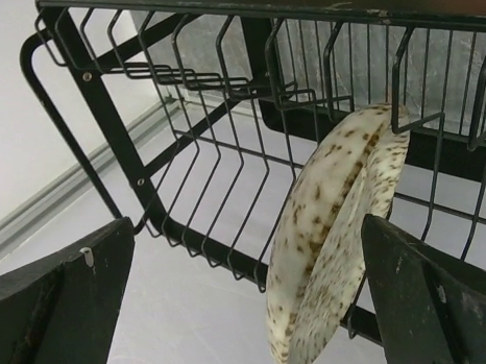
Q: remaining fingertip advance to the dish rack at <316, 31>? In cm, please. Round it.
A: 29 cm
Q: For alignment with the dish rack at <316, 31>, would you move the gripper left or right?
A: right
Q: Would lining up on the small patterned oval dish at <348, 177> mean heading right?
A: yes
